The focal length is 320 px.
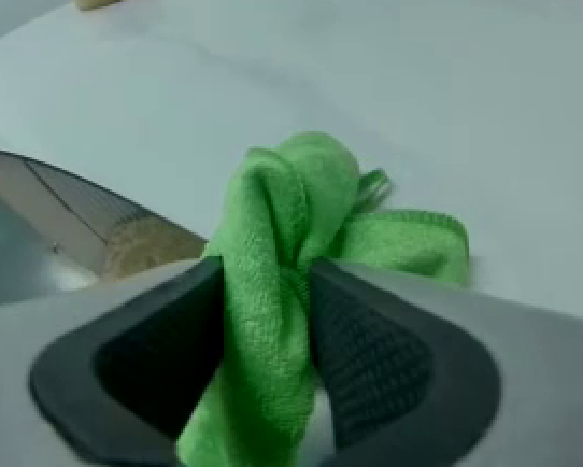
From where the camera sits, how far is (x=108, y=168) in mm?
210

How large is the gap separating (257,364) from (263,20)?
31.9 cm

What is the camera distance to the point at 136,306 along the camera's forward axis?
0.080 meters

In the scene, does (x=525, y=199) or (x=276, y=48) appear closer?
(x=525, y=199)

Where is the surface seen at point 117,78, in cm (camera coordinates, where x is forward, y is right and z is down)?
(28.0, -18.4, -14.9)

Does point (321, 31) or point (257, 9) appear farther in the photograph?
point (257, 9)

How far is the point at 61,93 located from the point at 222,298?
33.9 cm

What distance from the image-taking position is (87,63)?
31.9 centimetres

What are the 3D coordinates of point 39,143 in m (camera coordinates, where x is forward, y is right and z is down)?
(0.245, -0.234, -0.065)

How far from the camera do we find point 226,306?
0.112 m

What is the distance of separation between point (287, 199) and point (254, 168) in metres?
0.016

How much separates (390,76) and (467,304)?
0.592ft

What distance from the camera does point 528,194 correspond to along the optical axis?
0.145 m

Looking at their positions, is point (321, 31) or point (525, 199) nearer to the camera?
point (525, 199)

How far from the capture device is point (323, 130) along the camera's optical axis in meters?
0.192

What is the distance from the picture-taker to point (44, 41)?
423 millimetres

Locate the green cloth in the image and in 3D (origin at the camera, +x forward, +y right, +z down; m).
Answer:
(304, 218), at (0.119, 0.005, -0.005)

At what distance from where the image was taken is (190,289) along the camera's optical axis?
94mm
